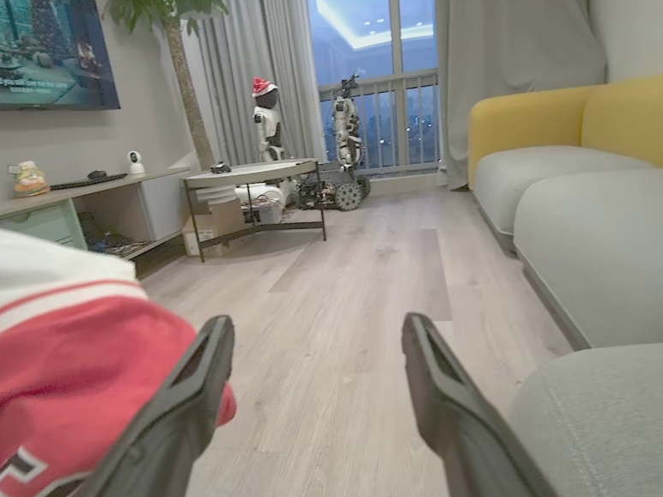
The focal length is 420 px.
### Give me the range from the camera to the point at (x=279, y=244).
~255.2 centimetres

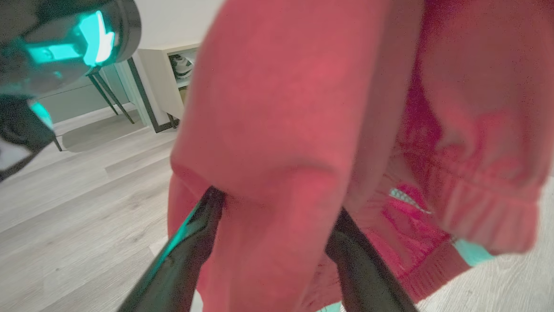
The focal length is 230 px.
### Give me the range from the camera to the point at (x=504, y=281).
~61.3 centimetres

